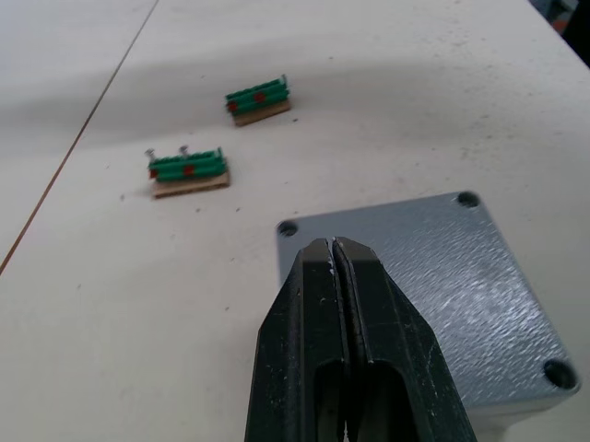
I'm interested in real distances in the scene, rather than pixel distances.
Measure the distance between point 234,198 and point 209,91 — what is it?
0.124 meters

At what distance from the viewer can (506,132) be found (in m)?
0.228

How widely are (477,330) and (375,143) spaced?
0.154 m

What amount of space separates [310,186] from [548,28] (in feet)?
0.855

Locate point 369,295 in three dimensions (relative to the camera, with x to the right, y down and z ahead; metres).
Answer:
(0.014, 0.015, 0.069)

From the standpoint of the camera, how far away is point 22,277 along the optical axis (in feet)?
0.671

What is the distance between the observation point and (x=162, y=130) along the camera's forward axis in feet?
0.895

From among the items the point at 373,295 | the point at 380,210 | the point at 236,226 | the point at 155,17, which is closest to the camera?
the point at 373,295

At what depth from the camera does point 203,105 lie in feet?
0.941

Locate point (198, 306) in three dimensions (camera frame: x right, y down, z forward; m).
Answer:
(-0.047, 0.043, 0.177)

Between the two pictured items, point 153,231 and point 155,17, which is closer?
point 153,231

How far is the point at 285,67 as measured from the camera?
0.993ft

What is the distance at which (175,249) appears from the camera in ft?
0.660

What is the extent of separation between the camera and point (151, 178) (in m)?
0.231

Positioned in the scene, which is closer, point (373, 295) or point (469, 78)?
point (373, 295)

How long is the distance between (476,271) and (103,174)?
23.8 cm

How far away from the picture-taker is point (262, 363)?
0.061m

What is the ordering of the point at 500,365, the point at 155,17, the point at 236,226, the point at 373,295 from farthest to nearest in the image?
the point at 155,17
the point at 236,226
the point at 500,365
the point at 373,295

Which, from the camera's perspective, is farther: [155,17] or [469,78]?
[155,17]

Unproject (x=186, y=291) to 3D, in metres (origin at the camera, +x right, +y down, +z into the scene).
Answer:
(-0.055, 0.037, 0.183)

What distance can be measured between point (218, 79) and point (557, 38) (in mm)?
279

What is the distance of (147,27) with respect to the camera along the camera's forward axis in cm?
40.4

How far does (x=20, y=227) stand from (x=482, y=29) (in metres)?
0.385
